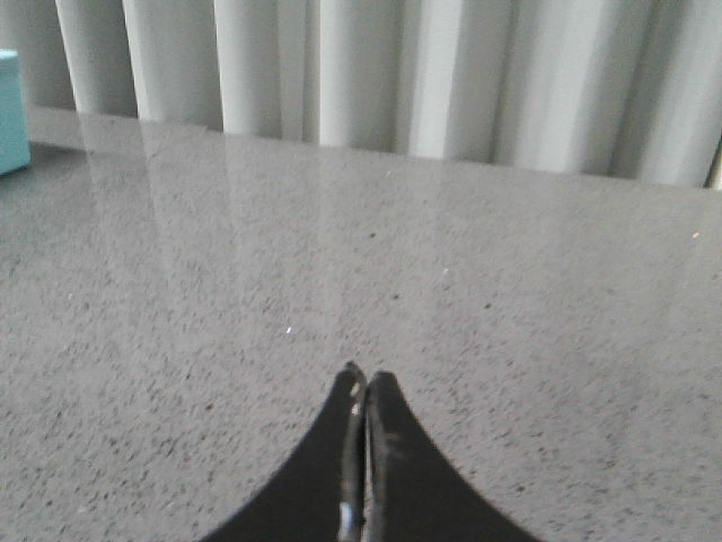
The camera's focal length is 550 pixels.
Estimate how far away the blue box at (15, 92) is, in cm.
50.3
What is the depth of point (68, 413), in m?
0.26
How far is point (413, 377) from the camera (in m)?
0.29
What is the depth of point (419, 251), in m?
0.42
